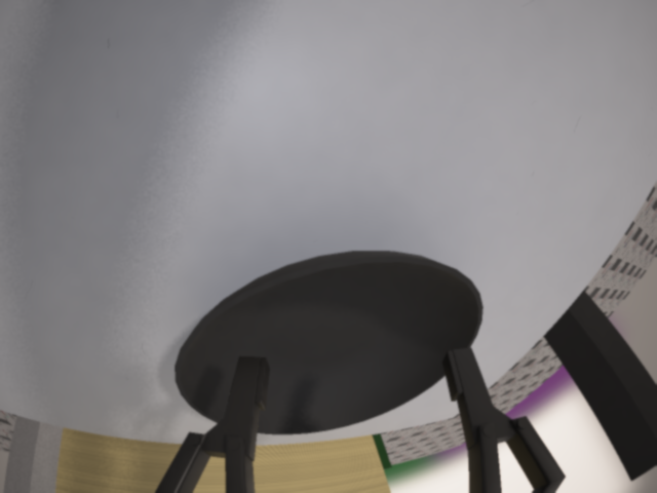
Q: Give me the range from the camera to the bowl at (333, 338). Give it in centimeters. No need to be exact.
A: 21 cm.
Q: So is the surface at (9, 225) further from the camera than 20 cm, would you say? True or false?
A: False.
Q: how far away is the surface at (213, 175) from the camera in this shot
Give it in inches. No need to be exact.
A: 5 in.
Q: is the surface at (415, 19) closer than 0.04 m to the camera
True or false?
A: False.
